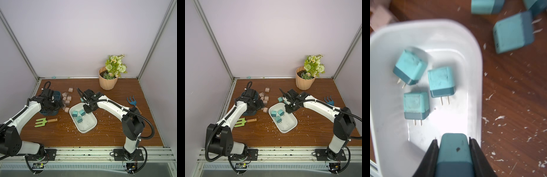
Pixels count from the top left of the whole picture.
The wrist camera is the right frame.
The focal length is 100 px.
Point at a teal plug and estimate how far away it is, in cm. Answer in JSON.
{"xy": [453, 153], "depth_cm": 6.6}
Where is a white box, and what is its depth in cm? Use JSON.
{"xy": [373, 76], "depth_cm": 14.9}
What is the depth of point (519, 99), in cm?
17.4
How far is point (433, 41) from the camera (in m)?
0.161
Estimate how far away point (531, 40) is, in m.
0.132
